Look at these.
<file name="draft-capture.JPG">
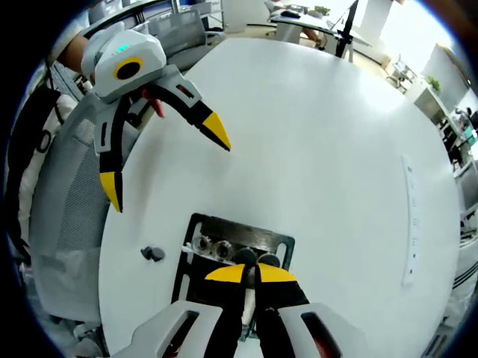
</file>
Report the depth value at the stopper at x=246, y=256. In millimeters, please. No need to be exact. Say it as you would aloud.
one hundred thirty-three millimetres
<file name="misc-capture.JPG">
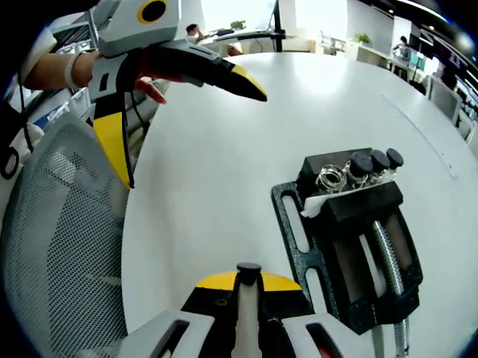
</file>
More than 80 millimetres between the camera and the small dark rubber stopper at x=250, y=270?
yes
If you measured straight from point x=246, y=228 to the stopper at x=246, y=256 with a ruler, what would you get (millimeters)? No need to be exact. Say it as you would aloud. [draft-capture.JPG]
thirty-two millimetres
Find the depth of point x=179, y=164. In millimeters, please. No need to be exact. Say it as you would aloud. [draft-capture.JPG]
two hundred thirty-one millimetres
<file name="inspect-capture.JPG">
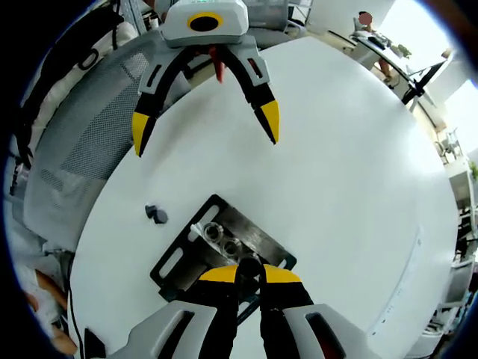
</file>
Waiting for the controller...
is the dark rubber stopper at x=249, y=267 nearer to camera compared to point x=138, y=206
yes
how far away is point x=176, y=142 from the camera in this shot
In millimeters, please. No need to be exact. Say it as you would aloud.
two hundred twenty millimetres
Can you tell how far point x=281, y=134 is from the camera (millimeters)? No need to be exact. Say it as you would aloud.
two hundred twenty-eight millimetres
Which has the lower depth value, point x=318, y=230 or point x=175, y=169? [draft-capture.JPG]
point x=318, y=230
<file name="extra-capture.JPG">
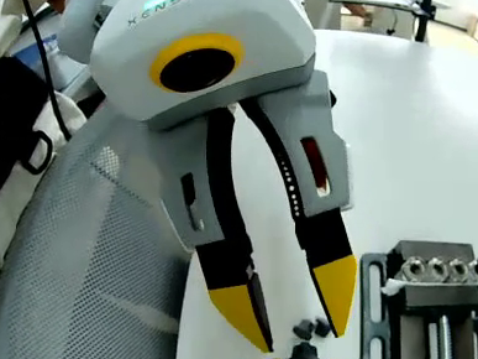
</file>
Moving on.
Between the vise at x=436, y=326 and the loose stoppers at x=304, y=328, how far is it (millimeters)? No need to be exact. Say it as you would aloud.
one hundred seventeen millimetres
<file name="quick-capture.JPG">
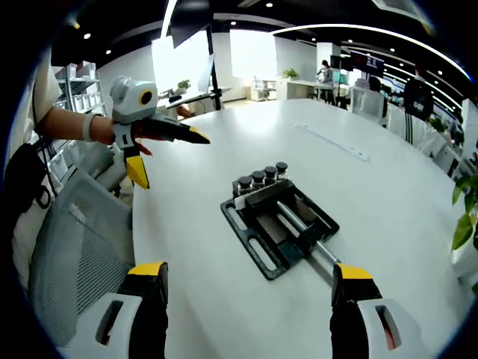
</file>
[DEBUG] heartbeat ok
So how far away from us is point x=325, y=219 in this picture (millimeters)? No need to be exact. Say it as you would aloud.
two hundred thirty-one millimetres
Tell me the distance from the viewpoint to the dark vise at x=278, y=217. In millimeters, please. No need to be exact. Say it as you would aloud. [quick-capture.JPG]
two hundred twenty-one millimetres
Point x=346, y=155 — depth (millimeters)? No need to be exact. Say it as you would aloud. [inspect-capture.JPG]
two hundred twenty-five millimetres
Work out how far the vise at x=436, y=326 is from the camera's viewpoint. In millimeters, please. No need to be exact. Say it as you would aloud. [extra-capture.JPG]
one hundred forty-five millimetres
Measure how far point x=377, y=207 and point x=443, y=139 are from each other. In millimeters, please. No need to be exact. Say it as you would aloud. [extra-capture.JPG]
one hundred eighty-nine millimetres
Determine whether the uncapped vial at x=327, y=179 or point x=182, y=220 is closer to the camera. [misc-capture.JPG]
the uncapped vial at x=327, y=179
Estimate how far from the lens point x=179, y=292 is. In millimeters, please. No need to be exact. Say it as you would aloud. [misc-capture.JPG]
one hundred seventeen millimetres
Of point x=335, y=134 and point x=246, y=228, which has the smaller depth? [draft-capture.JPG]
point x=246, y=228
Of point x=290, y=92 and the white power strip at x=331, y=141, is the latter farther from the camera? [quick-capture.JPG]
no
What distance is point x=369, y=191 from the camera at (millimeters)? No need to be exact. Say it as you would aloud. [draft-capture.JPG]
two hundred twelve millimetres
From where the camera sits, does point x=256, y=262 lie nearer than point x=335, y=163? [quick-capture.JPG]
yes
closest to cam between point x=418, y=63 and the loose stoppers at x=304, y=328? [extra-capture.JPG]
the loose stoppers at x=304, y=328
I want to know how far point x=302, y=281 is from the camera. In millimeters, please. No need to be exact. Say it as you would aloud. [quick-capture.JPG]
one hundred seventy millimetres
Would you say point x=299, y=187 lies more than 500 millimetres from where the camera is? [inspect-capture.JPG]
no
